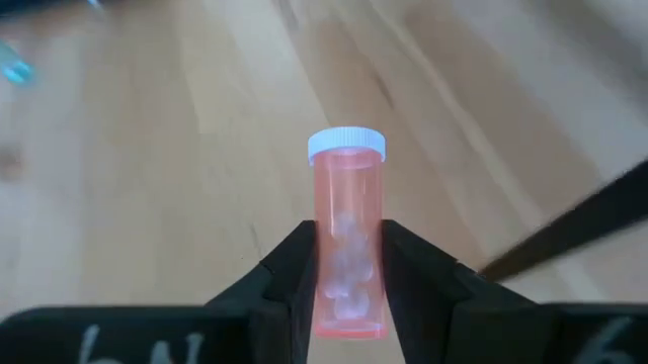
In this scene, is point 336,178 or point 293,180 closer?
point 336,178

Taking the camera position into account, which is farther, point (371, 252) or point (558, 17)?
point (558, 17)

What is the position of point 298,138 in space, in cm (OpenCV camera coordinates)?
(-1.7, -2.9, 23.2)

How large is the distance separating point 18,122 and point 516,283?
0.393 meters

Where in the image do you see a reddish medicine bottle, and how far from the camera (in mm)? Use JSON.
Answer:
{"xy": [346, 216], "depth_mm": 102}

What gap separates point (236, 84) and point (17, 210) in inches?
7.25

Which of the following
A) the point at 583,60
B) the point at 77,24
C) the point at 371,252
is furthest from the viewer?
the point at 77,24

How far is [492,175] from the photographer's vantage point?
0.652 ft

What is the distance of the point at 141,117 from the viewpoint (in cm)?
26.3

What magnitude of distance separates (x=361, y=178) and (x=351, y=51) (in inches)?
7.51

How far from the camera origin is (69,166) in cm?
24.9

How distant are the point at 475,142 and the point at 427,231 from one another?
0.070 m

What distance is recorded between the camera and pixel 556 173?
0.194m

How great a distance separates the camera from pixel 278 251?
8.1 centimetres

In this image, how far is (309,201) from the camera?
208 mm

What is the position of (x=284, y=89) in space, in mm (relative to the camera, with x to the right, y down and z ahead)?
(-30, -70, 256)

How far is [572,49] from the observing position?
23.8cm

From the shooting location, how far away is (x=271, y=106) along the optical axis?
0.250 meters
